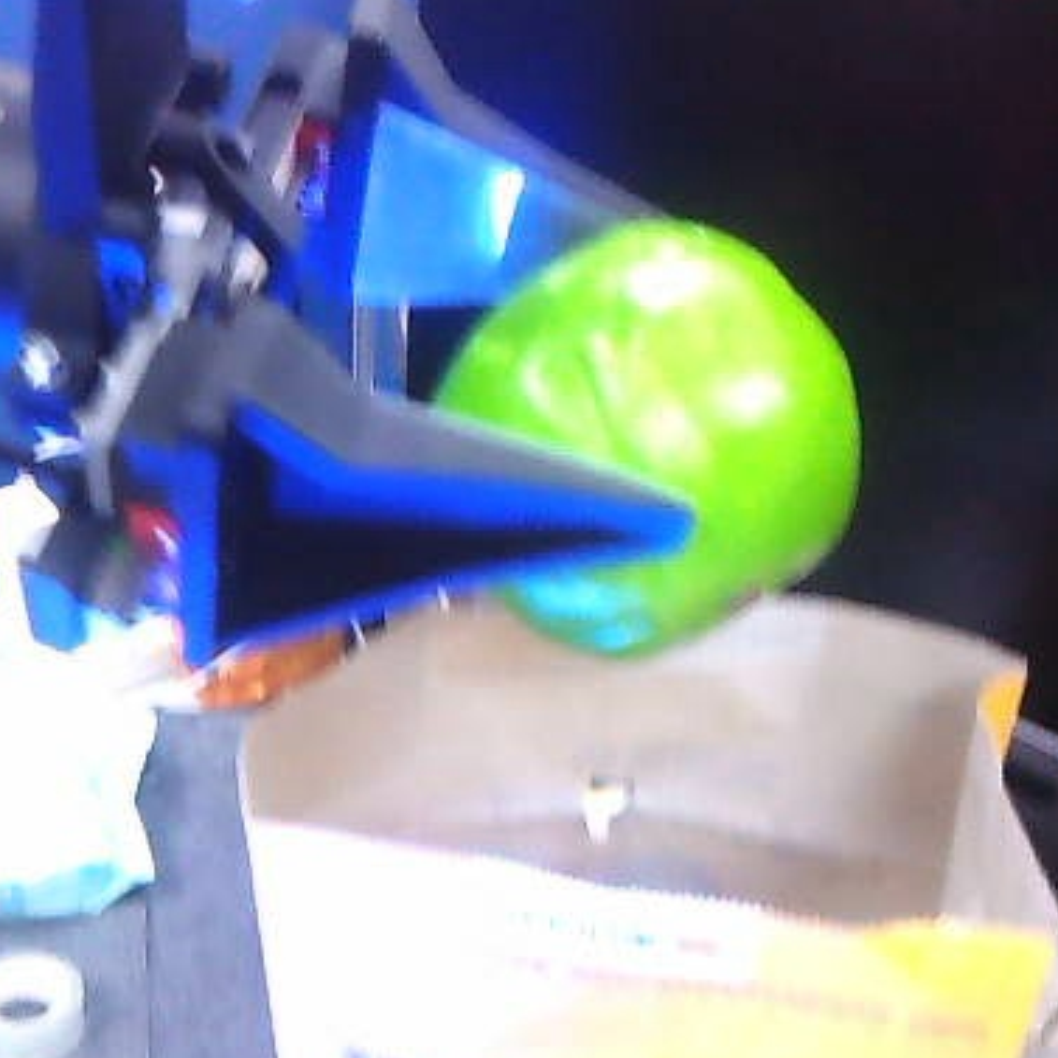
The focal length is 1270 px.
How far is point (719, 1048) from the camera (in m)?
0.256
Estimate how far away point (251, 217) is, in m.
0.216
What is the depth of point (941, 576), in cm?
45.3
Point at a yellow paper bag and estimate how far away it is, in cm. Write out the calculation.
Pixel: (652, 899)
Opposite edges: (267, 975), (1057, 946)
Size in the image = sqrt((1057 - 267)^2 + (975 - 946)^2) = 791 px
Real size: about 15.8 cm
Distance from the camera = focal length * real size / size in the image = 1270 * 15.8 / 791 = 25.4 cm
